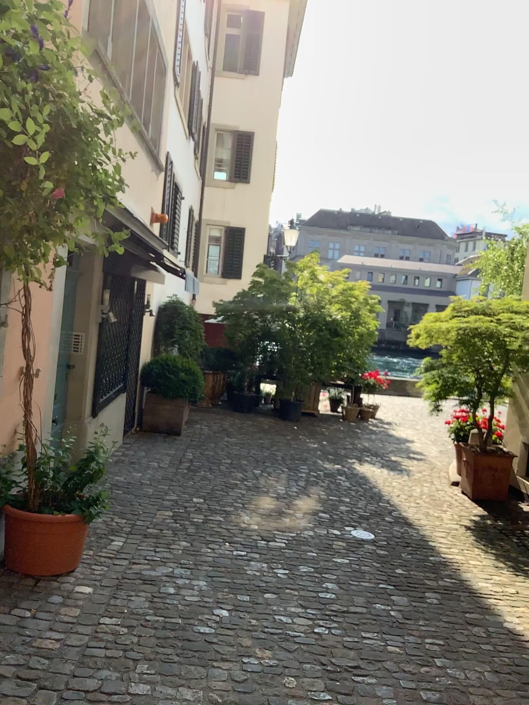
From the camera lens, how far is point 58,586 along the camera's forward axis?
317 cm

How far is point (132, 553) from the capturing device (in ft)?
12.3

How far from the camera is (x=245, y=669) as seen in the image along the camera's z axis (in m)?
2.58

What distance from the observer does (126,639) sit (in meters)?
2.70

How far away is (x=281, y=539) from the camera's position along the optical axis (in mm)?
4426

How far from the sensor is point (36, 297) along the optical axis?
369 centimetres

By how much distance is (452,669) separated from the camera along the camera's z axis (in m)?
2.80

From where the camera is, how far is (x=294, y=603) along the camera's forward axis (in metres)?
3.30

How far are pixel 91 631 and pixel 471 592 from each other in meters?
2.38

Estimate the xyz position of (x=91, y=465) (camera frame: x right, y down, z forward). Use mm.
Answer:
(-1058, 696, 3574)

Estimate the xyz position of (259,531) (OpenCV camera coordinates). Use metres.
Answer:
(-0.05, 1.40, 4.56)

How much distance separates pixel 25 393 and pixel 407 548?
302 centimetres

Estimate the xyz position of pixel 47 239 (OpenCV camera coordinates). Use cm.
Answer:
(-101, -51, 273)

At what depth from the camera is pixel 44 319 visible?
3.86 m
